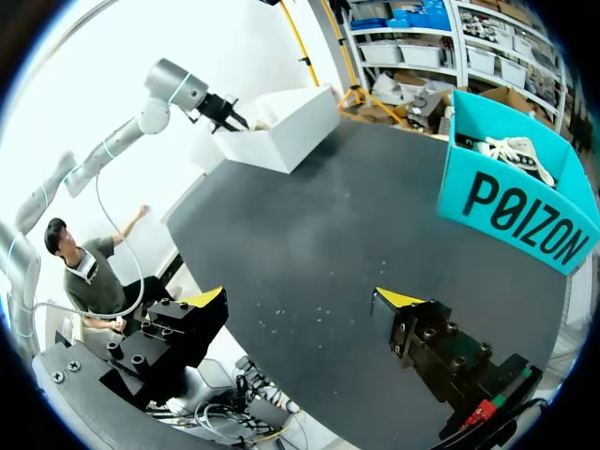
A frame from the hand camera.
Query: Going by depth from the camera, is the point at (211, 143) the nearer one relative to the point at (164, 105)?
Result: No.
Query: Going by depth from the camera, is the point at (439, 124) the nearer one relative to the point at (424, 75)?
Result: Yes.
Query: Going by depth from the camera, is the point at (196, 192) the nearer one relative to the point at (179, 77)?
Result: No.
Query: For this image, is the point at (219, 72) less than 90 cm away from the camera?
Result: No.
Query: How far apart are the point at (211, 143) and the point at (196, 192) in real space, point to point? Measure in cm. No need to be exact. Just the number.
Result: 98
